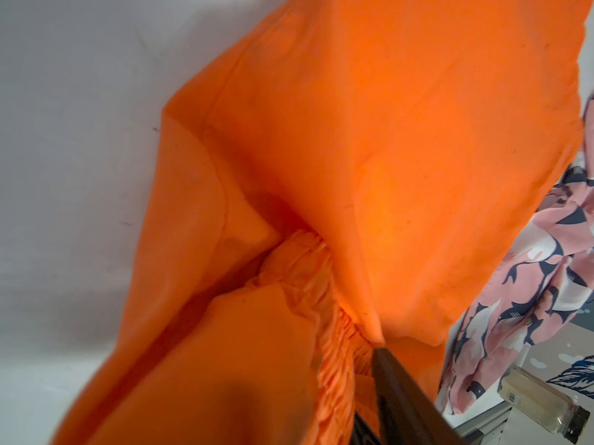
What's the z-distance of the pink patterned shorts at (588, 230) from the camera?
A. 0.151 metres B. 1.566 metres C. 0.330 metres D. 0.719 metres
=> C
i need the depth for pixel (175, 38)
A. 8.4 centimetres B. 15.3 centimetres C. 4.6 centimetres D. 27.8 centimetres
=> A
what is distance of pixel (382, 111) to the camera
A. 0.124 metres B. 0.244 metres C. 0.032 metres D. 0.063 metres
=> A
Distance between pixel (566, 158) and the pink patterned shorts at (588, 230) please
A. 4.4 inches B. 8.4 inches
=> A
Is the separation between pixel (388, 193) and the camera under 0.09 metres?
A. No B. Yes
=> A
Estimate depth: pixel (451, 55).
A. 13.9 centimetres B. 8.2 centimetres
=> A
